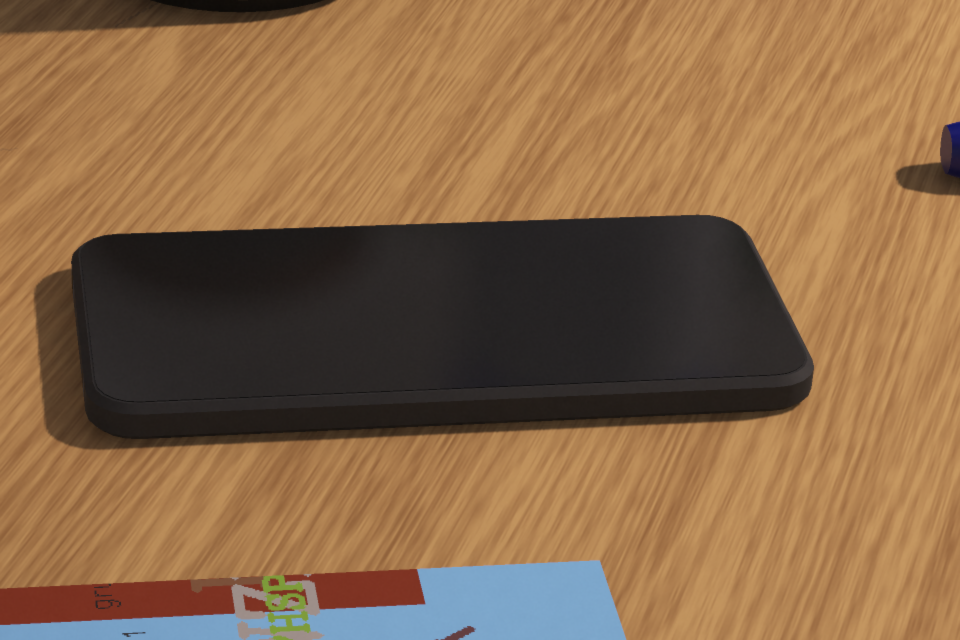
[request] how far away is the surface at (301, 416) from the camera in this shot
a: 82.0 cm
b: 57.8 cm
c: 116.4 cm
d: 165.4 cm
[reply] b
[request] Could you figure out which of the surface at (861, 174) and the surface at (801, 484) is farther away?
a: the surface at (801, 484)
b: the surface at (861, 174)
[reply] b
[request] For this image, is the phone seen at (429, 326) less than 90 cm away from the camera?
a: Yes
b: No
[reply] a
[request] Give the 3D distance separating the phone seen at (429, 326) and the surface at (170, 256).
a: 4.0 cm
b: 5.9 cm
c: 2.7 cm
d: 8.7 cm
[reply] b
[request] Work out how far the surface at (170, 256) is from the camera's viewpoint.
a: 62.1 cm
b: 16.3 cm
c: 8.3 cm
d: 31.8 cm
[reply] a
